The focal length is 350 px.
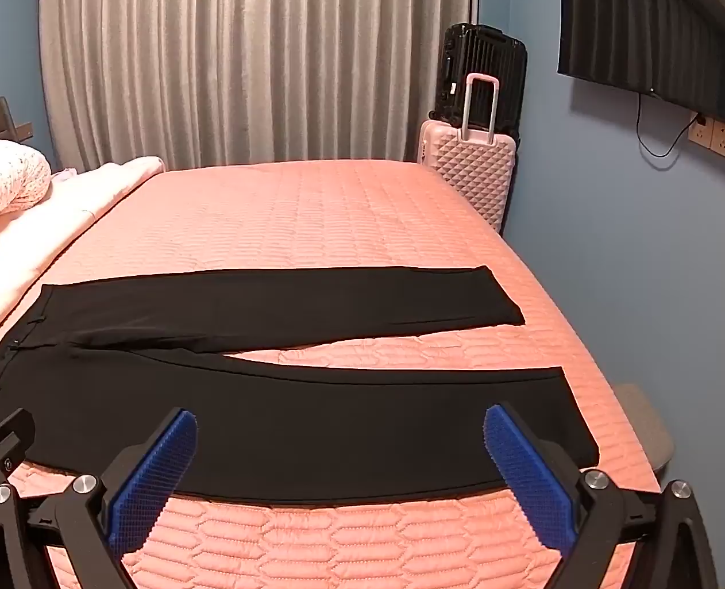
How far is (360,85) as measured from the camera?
1596 millimetres

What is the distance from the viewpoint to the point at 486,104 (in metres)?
1.373

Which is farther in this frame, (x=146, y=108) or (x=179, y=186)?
(x=146, y=108)

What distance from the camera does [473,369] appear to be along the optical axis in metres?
0.486

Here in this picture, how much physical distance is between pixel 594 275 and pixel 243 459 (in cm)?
125.3

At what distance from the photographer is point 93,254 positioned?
69.6cm

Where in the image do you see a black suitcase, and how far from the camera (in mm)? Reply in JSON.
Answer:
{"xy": [489, 53], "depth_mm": 1250}

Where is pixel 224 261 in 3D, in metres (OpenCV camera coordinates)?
(-0.280, -0.069, 0.685)

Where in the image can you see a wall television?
(684, 33)

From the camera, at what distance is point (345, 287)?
2.006 ft

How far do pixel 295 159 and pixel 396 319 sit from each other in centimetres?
149.8

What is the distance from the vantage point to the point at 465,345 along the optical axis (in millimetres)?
525

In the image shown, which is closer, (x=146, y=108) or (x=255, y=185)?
(x=255, y=185)

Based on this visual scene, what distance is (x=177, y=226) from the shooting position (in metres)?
0.829

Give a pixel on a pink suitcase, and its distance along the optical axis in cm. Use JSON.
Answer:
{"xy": [471, 170], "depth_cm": 152.8}

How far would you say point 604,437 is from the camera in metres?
0.385

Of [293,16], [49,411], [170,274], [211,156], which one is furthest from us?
[211,156]

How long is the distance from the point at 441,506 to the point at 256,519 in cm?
19.1

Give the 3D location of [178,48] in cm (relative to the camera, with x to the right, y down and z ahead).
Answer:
(-92.7, -131.5, 134.3)

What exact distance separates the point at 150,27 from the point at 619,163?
221.8 centimetres
